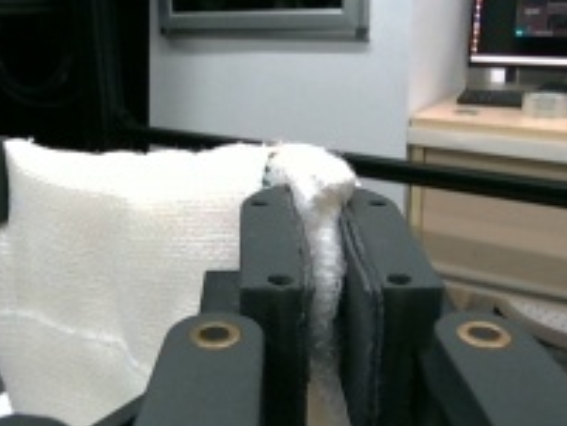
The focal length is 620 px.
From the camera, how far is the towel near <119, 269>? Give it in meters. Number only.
0.16
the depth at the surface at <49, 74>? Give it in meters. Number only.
1.55
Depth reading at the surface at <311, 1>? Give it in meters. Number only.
1.46
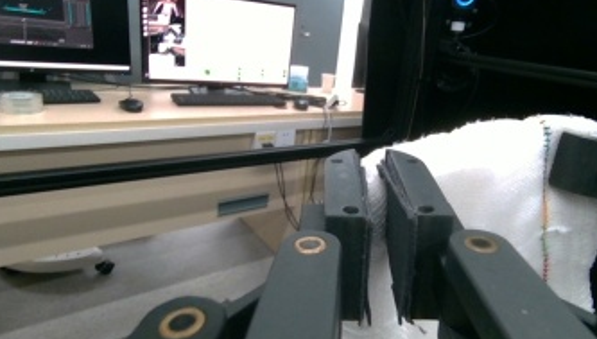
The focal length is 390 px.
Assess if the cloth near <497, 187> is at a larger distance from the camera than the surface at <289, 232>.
No.
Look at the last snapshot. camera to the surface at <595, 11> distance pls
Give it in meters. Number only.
0.94
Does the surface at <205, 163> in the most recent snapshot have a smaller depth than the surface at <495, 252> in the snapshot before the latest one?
Yes.
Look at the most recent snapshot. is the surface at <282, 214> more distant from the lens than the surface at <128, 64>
Yes.
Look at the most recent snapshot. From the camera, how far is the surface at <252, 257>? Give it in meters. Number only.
1.88
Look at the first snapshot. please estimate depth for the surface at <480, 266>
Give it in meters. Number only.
1.50
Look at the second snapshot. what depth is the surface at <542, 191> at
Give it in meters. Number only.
0.16
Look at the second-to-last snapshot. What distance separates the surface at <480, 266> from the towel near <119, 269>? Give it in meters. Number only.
1.44
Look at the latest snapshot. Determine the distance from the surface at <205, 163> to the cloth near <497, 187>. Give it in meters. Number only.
0.92
